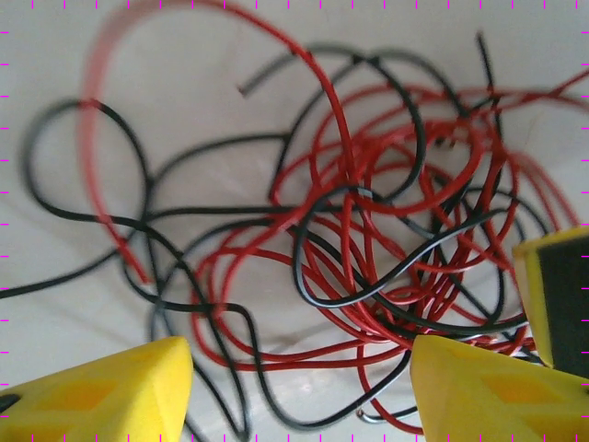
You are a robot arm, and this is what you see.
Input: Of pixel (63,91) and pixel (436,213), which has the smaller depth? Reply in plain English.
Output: Closer: pixel (63,91)
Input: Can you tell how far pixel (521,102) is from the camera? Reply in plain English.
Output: 196 mm from the camera.
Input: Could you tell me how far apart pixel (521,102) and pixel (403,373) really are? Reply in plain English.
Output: That's roughly 158 mm.
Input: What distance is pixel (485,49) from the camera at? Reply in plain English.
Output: Roughly 191 mm from the viewpoint.
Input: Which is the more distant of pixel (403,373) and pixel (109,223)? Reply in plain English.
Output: Pixel (403,373) is more distant.
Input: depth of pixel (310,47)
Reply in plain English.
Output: I'd say 173 mm.
